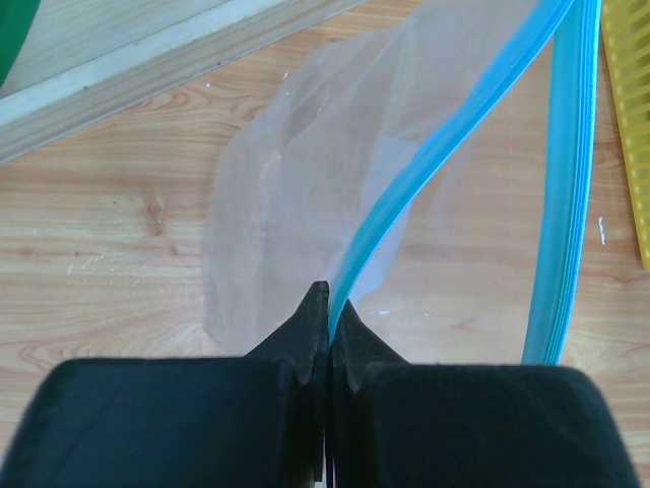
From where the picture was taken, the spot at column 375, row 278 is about 35 centimetres away.
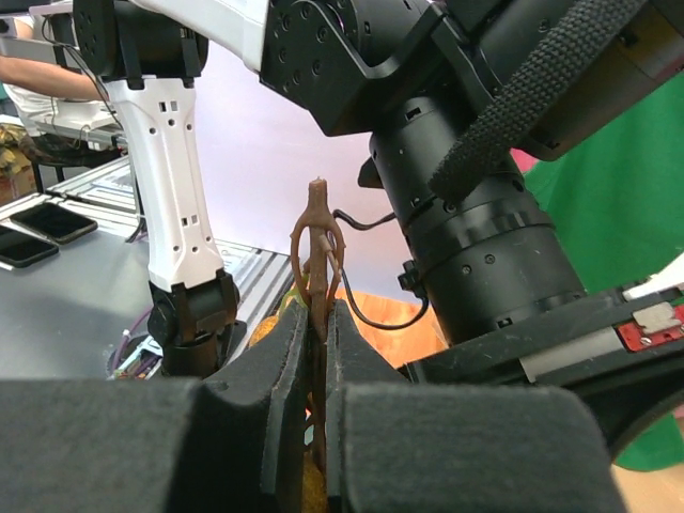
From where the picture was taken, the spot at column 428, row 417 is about 3 centimetres away.
